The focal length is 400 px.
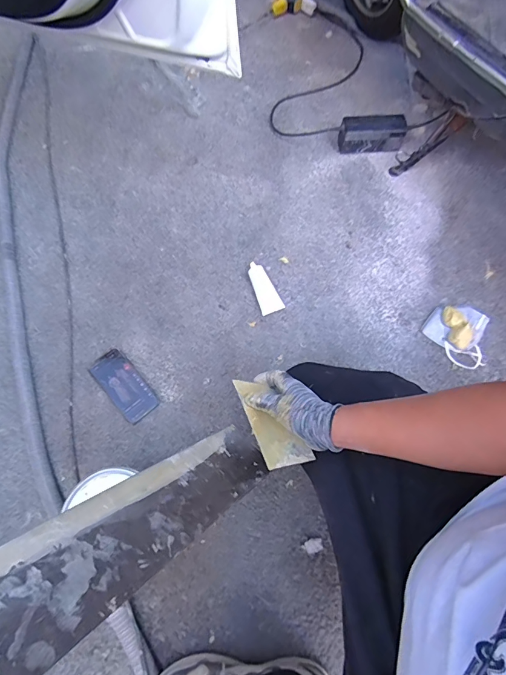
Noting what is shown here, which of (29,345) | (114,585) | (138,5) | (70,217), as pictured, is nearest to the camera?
(114,585)

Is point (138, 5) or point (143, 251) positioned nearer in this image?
point (138, 5)

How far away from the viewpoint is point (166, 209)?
1.031 m

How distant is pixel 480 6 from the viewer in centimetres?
88.1

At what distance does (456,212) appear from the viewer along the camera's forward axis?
103.0 cm

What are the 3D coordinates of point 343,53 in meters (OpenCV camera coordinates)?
(0.290, -0.908, 1.282)

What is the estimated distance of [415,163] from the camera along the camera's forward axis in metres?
1.061

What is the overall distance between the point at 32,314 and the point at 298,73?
1044 mm

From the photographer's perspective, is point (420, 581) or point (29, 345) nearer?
point (420, 581)

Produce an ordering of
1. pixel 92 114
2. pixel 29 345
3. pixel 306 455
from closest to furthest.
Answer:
pixel 306 455, pixel 29 345, pixel 92 114

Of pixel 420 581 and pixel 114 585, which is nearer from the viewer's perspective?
pixel 114 585

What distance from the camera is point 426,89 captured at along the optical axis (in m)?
1.022

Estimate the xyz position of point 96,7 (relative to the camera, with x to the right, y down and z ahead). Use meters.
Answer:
(-0.273, -0.576, 0.700)

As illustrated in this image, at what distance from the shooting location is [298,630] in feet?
2.278

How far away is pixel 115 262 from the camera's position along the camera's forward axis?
0.978 metres

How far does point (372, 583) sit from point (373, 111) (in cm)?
122.6

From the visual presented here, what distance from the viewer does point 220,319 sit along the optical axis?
915mm

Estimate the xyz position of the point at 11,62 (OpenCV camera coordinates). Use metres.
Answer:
(-0.778, -0.887, 1.291)

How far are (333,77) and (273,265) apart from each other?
2.354 ft

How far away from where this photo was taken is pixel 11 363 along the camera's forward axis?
88.5 cm

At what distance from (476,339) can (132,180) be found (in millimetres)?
935

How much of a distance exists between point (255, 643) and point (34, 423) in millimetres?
590

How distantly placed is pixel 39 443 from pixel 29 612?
60.3 cm
